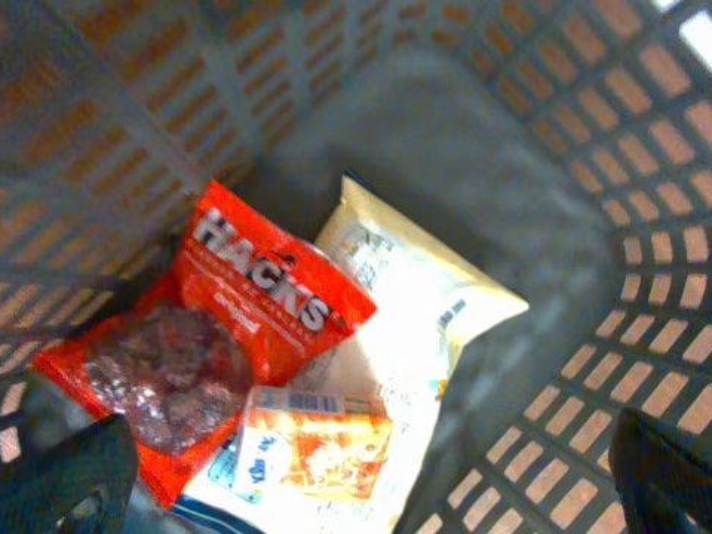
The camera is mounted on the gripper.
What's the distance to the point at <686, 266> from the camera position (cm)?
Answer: Estimated at 27.7 centimetres.
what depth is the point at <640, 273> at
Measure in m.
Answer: The point at <640, 273> sits about 0.307 metres away.
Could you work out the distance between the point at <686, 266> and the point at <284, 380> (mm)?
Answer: Around 244 millimetres.
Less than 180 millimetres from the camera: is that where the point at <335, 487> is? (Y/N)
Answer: N
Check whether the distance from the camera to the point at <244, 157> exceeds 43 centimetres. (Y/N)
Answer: N
